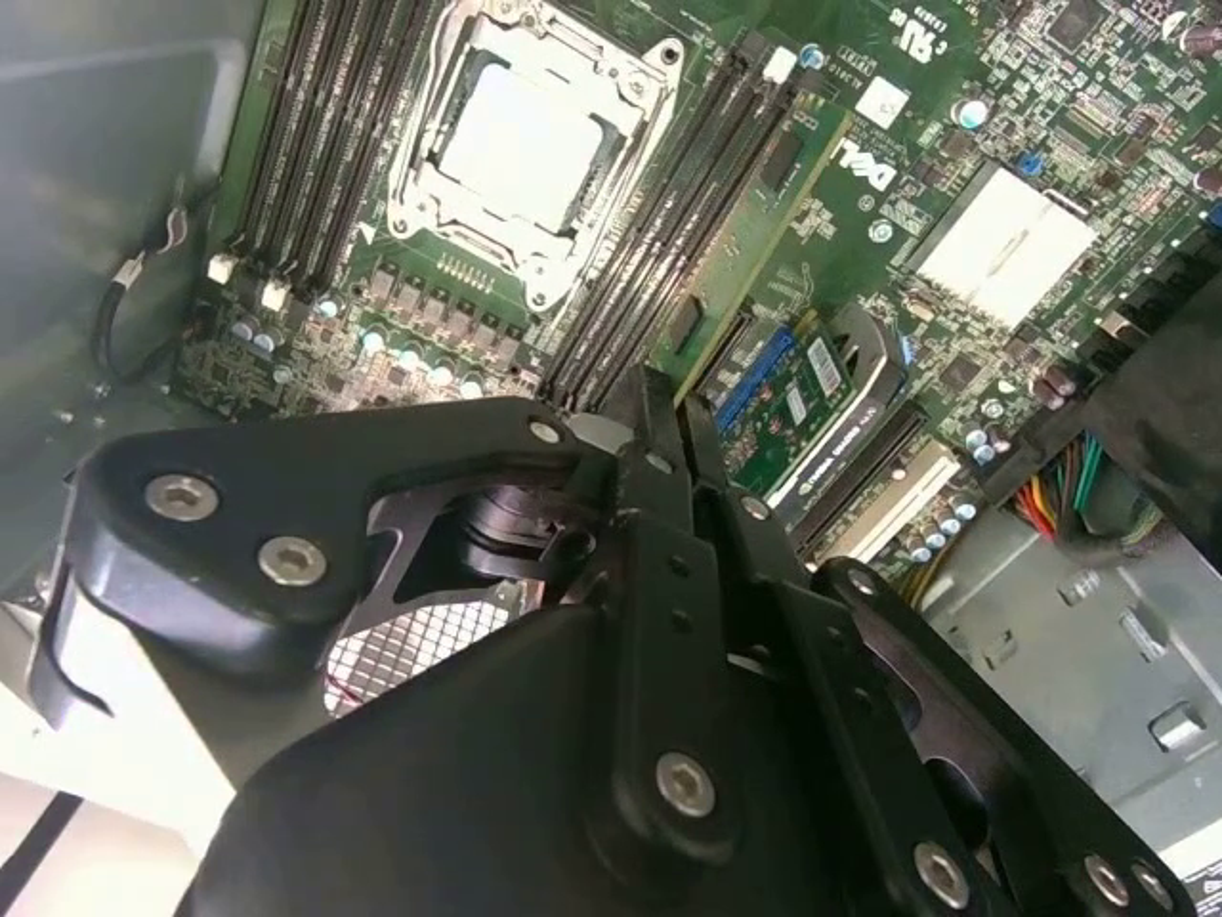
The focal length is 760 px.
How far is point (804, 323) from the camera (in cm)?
27.3
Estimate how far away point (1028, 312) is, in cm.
27.5
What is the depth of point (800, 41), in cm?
23.3
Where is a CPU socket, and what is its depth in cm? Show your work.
Pixel: (537, 125)
Opposite edges: (410, 116), (635, 183)
Apparent size = sqrt((635 - 410)^2 + (183 - 116)^2) = 235 px
True size ≈ 7.8 cm
Depth = focal length * true size / apparent size = 760 * 7.8 / 235 = 25.2 cm
